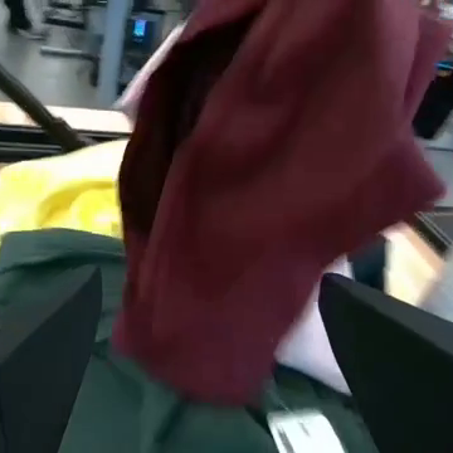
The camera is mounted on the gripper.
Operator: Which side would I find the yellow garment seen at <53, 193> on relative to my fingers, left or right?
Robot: left
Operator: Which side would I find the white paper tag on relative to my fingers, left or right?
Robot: right
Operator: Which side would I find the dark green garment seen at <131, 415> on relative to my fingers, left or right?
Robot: left
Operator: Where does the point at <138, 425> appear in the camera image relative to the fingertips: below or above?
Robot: below
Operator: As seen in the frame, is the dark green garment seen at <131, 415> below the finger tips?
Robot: yes
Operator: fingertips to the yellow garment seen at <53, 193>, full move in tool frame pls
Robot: left by 10.2 cm, down by 3.1 cm, forward by 21.3 cm
